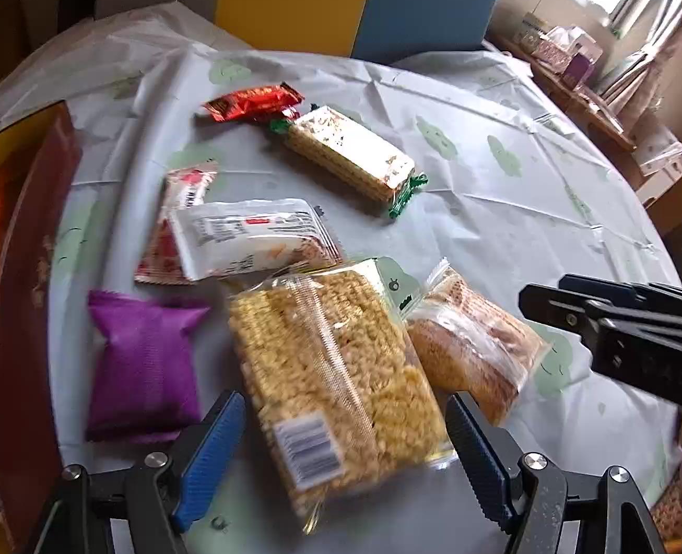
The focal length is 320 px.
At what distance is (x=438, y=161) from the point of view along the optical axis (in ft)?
0.855

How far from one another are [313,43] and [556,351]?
87.5 cm

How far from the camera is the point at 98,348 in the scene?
123mm

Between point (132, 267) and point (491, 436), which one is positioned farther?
point (132, 267)

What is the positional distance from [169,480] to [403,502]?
0.109 metres

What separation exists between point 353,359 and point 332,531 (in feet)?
0.262

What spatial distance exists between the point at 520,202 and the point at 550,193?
7.8cm

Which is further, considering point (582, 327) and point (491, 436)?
point (582, 327)

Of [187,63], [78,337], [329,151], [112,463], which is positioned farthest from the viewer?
[187,63]

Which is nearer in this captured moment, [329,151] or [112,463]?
[112,463]

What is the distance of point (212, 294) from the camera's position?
0.150 metres

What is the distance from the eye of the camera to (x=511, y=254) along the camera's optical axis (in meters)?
0.229

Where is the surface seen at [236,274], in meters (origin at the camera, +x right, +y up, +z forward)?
(-0.054, 0.002, 0.158)

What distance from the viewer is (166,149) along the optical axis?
0.182 meters

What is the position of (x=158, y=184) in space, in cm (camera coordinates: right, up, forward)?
(-11.1, 5.9, 16.7)

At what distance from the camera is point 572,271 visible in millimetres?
246

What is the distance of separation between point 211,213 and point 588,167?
22.74 inches

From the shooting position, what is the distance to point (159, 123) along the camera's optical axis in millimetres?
187

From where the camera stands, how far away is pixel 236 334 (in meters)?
0.126

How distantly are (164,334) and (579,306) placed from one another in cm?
17.7

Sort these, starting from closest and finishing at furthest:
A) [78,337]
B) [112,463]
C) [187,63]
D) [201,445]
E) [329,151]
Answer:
1. [201,445]
2. [112,463]
3. [78,337]
4. [329,151]
5. [187,63]

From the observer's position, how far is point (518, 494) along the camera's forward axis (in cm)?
5.7

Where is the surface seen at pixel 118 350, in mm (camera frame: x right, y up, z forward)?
(-82, -25, 95)
